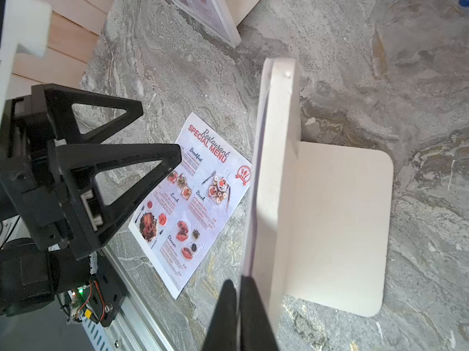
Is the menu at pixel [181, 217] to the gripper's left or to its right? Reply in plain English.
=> Looks like left.
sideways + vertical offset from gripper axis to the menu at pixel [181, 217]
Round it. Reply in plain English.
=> The gripper should go 9 cm left and 17 cm down.
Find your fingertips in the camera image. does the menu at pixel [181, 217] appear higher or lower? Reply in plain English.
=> In the camera image, the menu at pixel [181, 217] appears higher than the fingertips.
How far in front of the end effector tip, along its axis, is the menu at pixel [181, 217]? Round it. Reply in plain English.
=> That'd be 23 cm.
